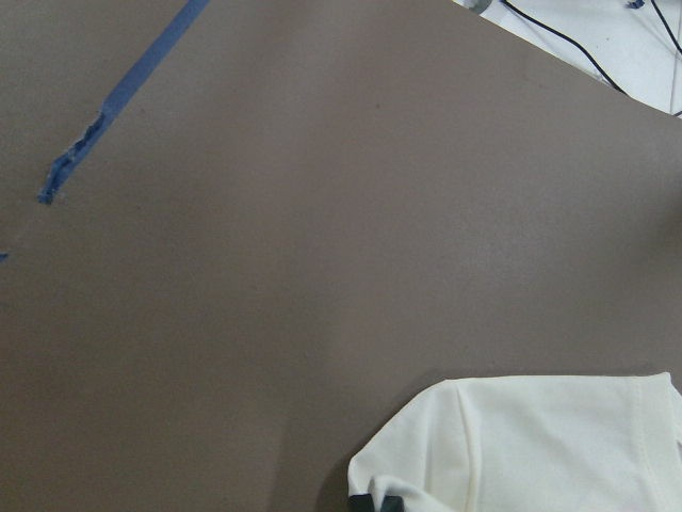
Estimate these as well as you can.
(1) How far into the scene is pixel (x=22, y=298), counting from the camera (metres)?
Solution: I'd say 0.209 m.
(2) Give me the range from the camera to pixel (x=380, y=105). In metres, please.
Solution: It's 0.296 m away.
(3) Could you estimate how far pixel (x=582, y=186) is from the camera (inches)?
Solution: Around 12.4 in.
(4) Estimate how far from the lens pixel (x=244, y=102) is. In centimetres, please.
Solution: The depth is 27.3 cm.
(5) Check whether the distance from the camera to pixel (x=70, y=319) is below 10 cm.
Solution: Nope
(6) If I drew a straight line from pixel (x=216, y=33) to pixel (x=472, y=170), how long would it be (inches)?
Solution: They're about 6.6 in apart.
